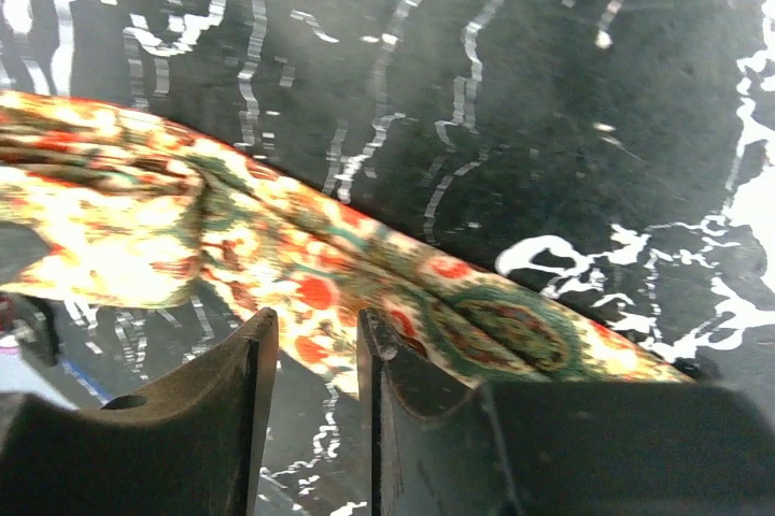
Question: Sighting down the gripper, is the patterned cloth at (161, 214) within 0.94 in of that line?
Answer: no

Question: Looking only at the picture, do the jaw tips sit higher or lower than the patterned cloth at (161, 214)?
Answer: lower

